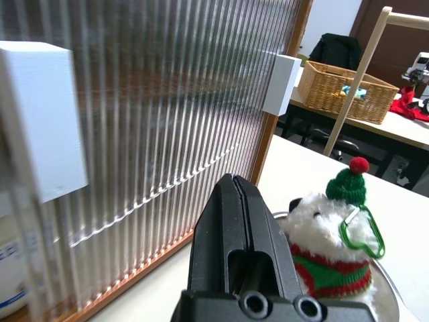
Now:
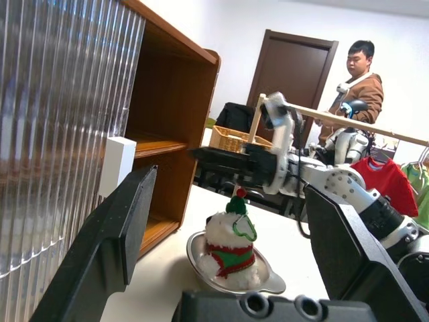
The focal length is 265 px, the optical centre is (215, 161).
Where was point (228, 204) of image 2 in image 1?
[332, 184]
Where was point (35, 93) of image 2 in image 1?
out of view
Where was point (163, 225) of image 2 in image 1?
hidden
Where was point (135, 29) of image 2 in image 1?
out of view
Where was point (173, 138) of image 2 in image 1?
hidden
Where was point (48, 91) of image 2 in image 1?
out of view
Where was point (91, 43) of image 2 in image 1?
out of view
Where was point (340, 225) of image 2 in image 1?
on the gripper
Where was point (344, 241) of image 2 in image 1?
on the gripper
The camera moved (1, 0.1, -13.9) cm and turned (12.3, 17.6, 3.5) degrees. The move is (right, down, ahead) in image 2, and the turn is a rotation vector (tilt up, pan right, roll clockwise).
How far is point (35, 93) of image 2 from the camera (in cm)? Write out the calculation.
Same point in image 1: out of view, so can't triangulate
Depth ≈ 17.1 cm
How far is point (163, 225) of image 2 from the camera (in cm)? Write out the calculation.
Same point in image 1: hidden, so can't triangulate
Depth ≈ 47.4 cm
